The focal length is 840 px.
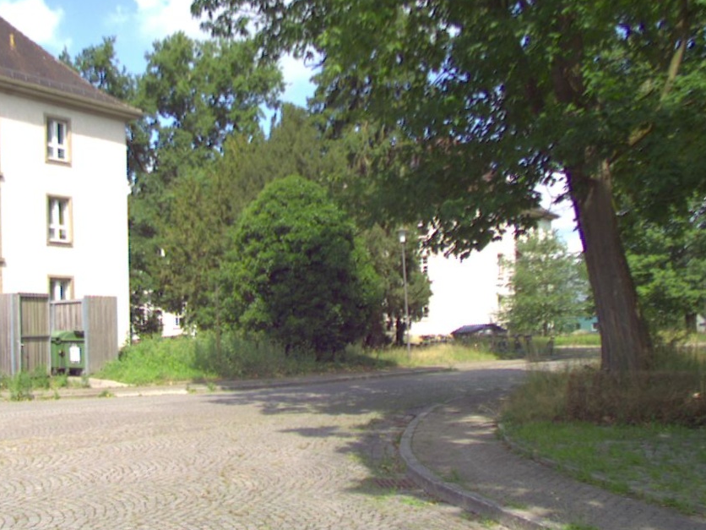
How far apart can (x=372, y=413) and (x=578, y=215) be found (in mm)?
5465

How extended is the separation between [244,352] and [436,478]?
19188 mm

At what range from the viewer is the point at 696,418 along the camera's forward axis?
1250 cm

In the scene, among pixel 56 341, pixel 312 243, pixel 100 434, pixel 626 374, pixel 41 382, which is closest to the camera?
pixel 100 434

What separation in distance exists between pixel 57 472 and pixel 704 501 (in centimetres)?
628

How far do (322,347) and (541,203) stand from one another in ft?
57.9

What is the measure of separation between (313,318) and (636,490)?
22536 millimetres

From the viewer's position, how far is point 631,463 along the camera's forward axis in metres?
8.92

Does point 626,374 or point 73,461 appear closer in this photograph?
point 73,461

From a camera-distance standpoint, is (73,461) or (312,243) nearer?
(73,461)

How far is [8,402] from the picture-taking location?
20089mm

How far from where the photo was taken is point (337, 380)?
27.2 m

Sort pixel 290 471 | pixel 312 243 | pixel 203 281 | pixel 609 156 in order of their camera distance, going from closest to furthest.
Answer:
pixel 290 471 < pixel 609 156 < pixel 312 243 < pixel 203 281

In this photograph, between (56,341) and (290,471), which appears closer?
(290,471)

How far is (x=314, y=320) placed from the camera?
1184 inches

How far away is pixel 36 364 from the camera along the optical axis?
2299cm

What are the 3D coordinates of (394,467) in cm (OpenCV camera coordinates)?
(49, 233, 1010)

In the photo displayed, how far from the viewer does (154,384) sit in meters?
24.0

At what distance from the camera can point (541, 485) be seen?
27.1 ft

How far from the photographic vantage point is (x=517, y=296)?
79851mm

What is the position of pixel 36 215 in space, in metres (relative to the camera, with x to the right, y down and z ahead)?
(-13.60, -2.15, 34.93)

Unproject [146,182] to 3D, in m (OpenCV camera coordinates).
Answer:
(-13.94, -5.54, 56.25)

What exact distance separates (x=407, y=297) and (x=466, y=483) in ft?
106
